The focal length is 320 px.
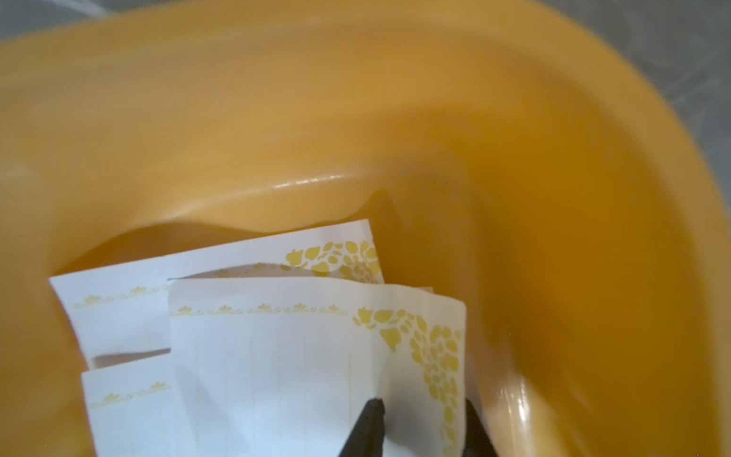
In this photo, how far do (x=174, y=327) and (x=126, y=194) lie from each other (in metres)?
0.04

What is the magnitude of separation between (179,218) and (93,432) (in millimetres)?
73

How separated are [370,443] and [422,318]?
0.109ft

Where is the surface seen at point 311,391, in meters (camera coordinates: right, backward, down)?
(-0.017, -0.108, 0.050)

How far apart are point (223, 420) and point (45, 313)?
0.198 ft

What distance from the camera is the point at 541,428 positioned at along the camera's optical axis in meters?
0.10

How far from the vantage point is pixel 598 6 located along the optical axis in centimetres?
9.5

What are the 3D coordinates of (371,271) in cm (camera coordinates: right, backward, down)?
(0.3, -10.5, 1.3)

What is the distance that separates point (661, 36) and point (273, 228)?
0.453 ft

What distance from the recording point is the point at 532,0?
98 millimetres

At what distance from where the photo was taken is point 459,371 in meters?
0.09

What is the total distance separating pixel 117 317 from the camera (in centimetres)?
11.3

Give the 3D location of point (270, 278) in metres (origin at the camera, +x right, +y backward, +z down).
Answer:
(-0.029, -0.108, 0.015)

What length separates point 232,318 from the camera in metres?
0.11

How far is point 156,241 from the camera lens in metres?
0.11

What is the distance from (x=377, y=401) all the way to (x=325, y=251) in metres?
0.04

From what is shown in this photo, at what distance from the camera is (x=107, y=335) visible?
0.378ft

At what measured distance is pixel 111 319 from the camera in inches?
4.49
